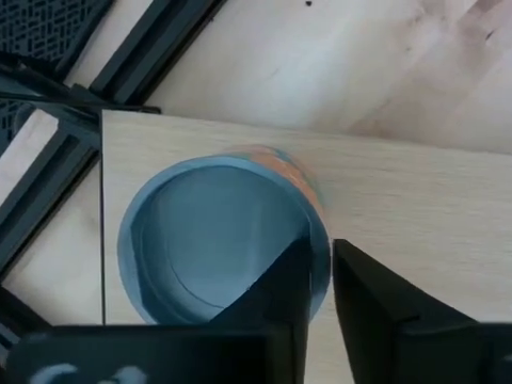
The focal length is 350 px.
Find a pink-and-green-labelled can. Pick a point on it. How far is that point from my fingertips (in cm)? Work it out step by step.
Where the fingertips would meet: pixel (319, 255), depth: about 11.0 cm
Pink-and-green-labelled can: pixel (227, 206), depth: about 10.8 cm
Ahead = object depth - fingertip depth = 10.8 - 11.0 = -0.2 cm
Right of the fingertips: about -2.9 cm
Down from the fingertips: about -1.6 cm
Distance = sqrt(ahead^2 + right^2 + down^2) = sqrt((-0.2)^2 + (-2.9)^2 + (-1.6)^2) = 3.3 cm
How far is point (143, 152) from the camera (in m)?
0.154
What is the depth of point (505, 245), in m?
0.152
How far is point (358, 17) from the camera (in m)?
0.178
